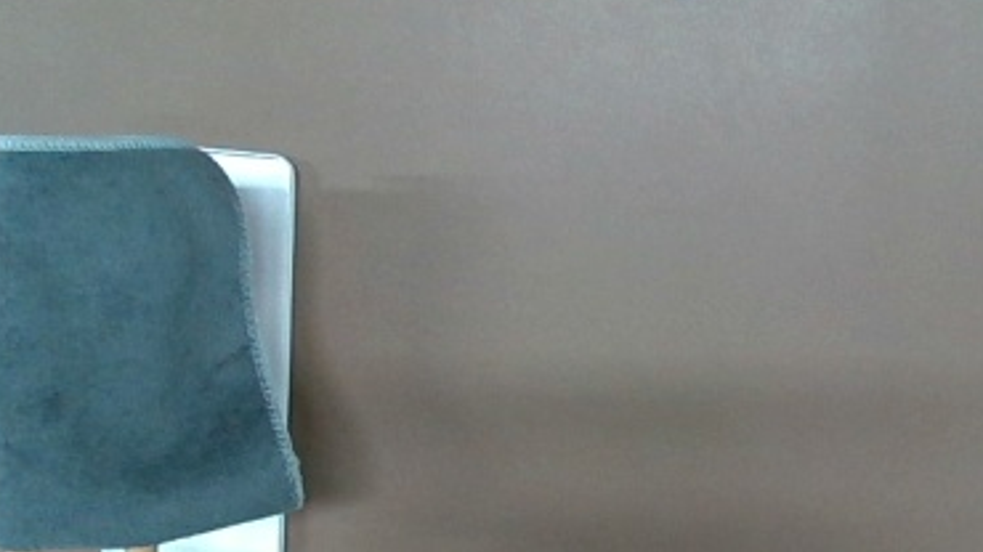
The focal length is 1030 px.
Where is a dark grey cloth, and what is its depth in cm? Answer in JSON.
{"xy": [136, 428], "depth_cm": 45.9}
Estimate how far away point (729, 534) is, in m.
0.559
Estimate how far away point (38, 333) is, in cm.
43.4
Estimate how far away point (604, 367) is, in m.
0.548
